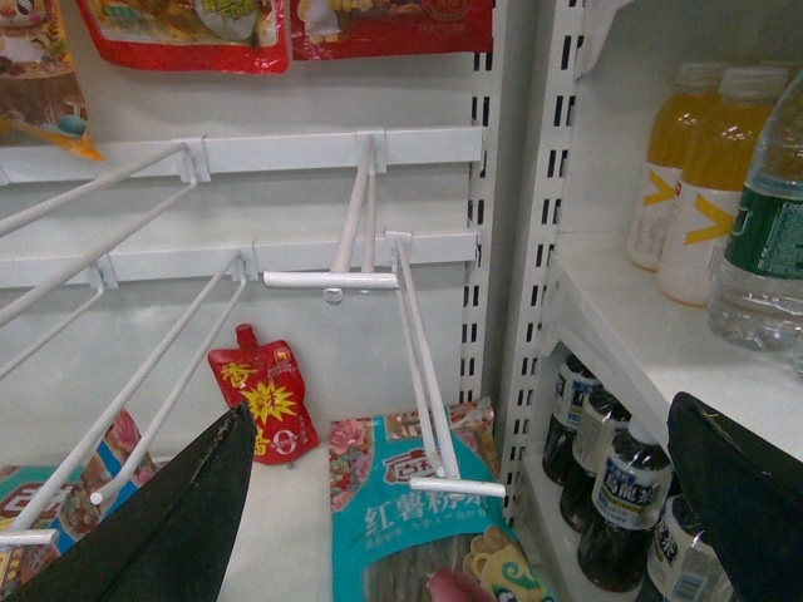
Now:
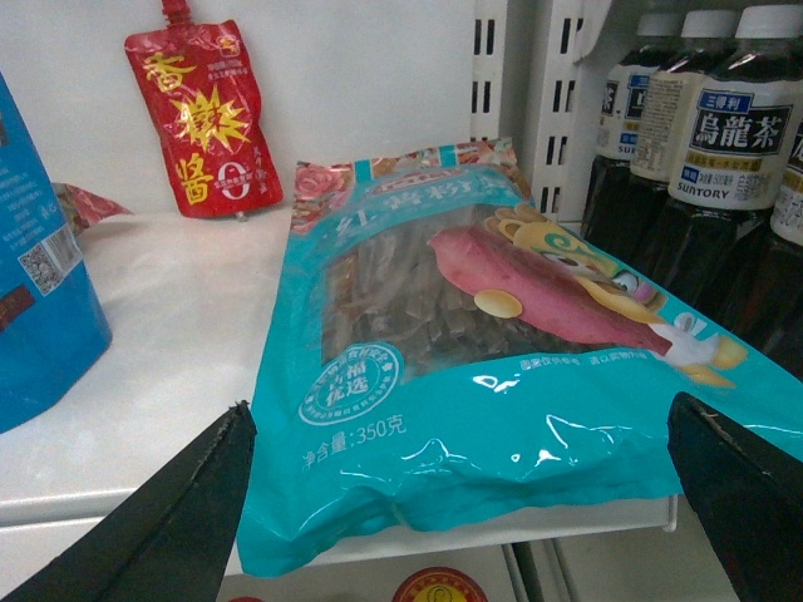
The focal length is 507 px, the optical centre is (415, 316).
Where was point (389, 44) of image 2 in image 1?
[400, 345]
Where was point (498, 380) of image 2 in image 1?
out of view
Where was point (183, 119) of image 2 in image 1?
[249, 404]
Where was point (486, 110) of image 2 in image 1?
[471, 373]
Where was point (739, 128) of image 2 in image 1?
[629, 490]
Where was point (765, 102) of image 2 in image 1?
[644, 482]
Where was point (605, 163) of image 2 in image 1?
[558, 425]
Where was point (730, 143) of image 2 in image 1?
[625, 496]
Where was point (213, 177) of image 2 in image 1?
[270, 441]
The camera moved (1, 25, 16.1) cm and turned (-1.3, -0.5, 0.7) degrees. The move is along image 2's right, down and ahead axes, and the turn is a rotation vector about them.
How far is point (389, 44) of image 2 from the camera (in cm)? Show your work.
Same point in image 1: (400, 345)
Lens distortion: small
Without the rotation = (400, 345) rotated by (1.3, 0.5, -0.7) degrees = (405, 334)
Parallax in y = 334 - 44 = 290 px
Pixels from centre = 334 - 316 = 18 px
Depth = (focal length * move down - pixels from centre * move ahead) / parallax = (507 * 25 - 18 * 16.1) / 290 = (12675 - 289.8) / 290 = 12385.2 / 290 = 42.7 cm
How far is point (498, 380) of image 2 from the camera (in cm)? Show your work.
Same point in image 1: out of view, so can't triangulate
Estimated depth ≈ 17.2 cm
